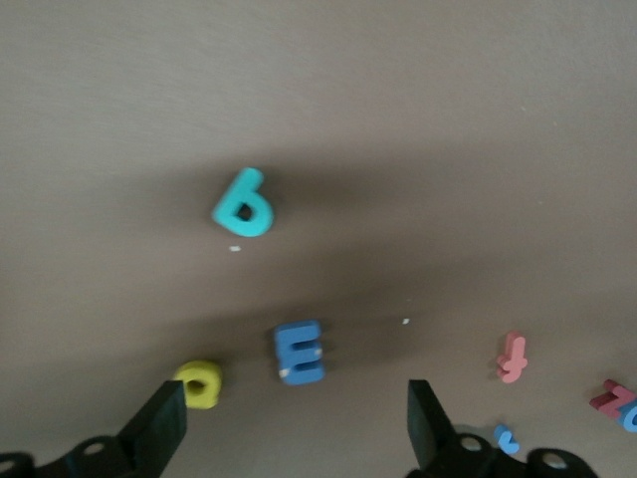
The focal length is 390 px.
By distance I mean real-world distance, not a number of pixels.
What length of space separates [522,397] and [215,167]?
25.3cm

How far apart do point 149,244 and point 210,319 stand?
5.1 centimetres

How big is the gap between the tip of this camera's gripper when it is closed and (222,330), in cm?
6.8

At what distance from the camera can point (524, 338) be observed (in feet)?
0.831

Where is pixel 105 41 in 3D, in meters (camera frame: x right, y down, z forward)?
(-0.096, -0.089, 0.169)

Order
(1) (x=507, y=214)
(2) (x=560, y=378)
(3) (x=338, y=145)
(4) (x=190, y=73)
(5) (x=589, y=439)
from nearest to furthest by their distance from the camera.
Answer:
(4) (x=190, y=73) < (3) (x=338, y=145) < (1) (x=507, y=214) < (2) (x=560, y=378) < (5) (x=589, y=439)

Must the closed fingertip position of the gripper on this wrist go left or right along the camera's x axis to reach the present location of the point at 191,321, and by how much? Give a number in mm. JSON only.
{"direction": "left", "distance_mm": 60}

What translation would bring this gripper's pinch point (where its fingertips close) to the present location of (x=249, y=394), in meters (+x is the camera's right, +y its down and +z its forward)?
(-0.032, 0.027, 0.063)

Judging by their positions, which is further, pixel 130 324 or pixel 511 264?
pixel 511 264

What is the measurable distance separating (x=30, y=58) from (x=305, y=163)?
5.04 inches

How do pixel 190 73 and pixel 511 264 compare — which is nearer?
pixel 190 73

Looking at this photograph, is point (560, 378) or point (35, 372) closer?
point (35, 372)

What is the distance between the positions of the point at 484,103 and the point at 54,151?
216 millimetres

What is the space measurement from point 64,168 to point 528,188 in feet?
0.808

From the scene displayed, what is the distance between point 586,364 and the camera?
0.888 feet

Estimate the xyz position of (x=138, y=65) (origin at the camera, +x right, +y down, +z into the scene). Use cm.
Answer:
(-8.3, -8.1, 17.3)

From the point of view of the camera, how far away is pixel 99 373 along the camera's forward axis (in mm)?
207

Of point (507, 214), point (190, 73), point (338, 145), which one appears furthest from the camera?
point (507, 214)

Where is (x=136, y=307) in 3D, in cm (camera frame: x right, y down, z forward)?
(-9.7, 3.3, 20.2)

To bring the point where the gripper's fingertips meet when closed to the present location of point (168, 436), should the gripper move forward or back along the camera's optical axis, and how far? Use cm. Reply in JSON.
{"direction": "back", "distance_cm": 3.0}

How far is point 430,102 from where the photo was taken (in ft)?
0.663

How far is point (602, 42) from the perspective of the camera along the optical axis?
0.210 metres

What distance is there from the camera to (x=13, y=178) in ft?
0.577

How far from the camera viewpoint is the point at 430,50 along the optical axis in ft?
0.640

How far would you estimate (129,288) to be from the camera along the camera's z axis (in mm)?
198

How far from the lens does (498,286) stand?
23.9 cm

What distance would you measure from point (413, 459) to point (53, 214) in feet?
0.866
